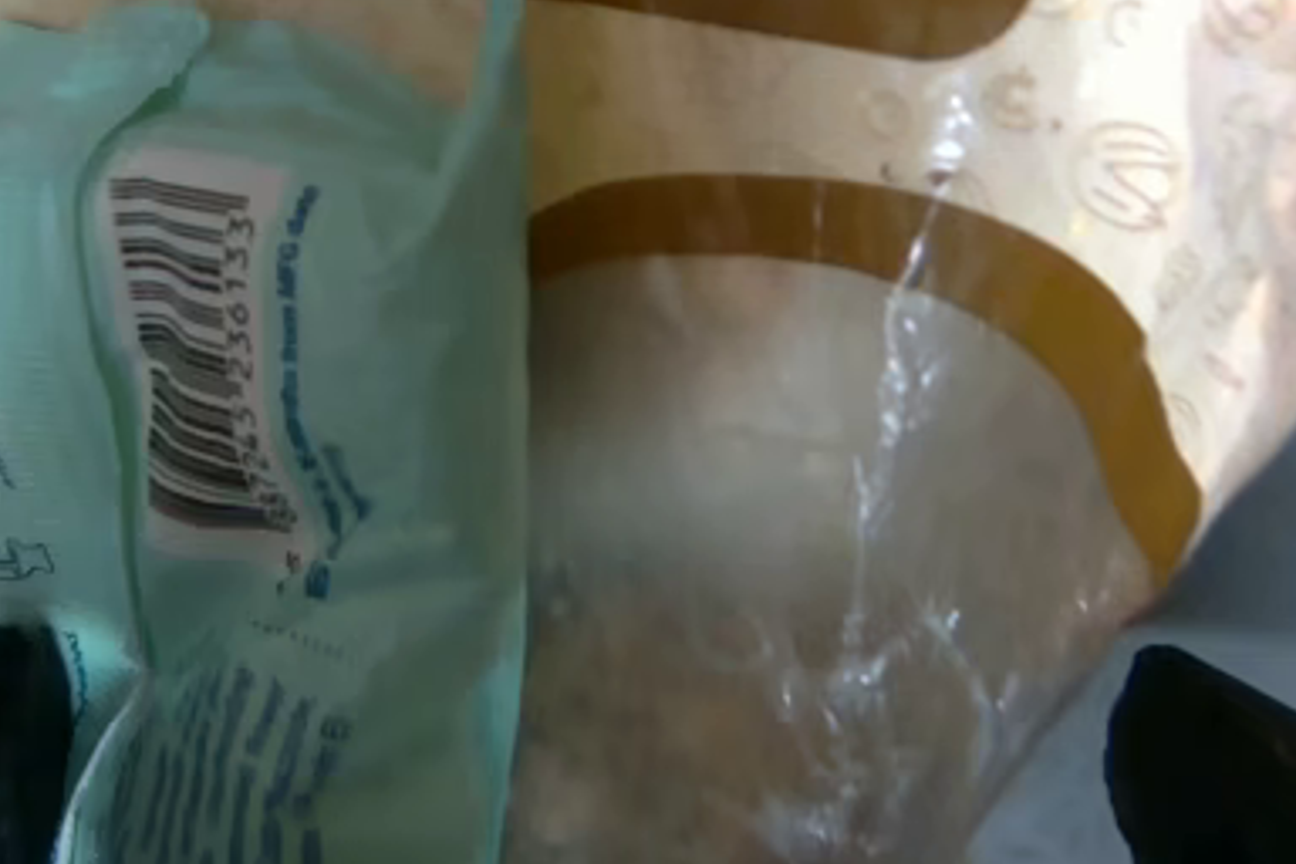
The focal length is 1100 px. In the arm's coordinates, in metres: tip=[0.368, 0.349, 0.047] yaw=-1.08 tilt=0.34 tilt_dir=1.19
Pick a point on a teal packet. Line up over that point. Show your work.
Teal packet: pixel (143, 285)
Where the gripper would land: (568, 694)
Error right in the picture ≈ -0.019 m
Error up in the picture ≈ 0.041 m
Picture right, in the arm's axes = (cos(yaw), sin(yaw)) = (cos(-1.08), sin(-1.08)) = (0.471, -0.882)
Picture up, in the arm's axes = (-sin(yaw), cos(yaw)) = (0.882, 0.471)
Move = error right × picture right + error up × picture up = -0.019 × (0.471, -0.882) + 0.041 × (0.882, 0.471) = (0.027, 0.036) m
Target = tip + move = (0.368, 0.349) + (0.027, 0.036) = (0.395, 0.385) m
Length of the move = √(0.027² + 0.036²) = 0.045 m
Lined up to begin with (within 0.02 m)? 0.045 ≥ 0.02, so no
